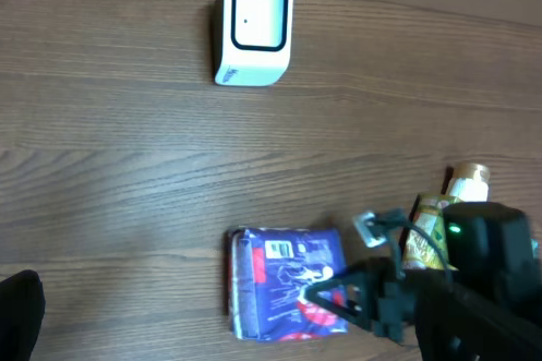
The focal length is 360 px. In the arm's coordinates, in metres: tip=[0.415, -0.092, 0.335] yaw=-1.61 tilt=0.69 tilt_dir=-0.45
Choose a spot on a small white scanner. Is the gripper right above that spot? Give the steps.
Small white scanner: at (251, 24)
Spot straight below the gripper: (131, 239)
Gap right in the image ≈ 0.120 m
Gap up in the image ≈ 0.253 m
Image right, in the arm's axes = (cos(yaw), sin(yaw)) = (cos(-1.61), sin(-1.61)) = (-0.039, -0.999)
Image up, in the arm's axes = (-sin(yaw), cos(yaw)) = (0.999, -0.039)
Move = gap right × image right + gap up × image up = 0.120 × (-0.039, -0.999) + 0.253 × (0.999, -0.039) = (0.248, -0.130) m
New position = tip + move = (0.415, -0.092) + (0.248, -0.130) = (0.663, -0.222) m
Distance to move = √(0.248² + (-0.130)²) = 0.280 m
Lined up (within 0.02 m)? 0.280 ≥ 0.02, so no
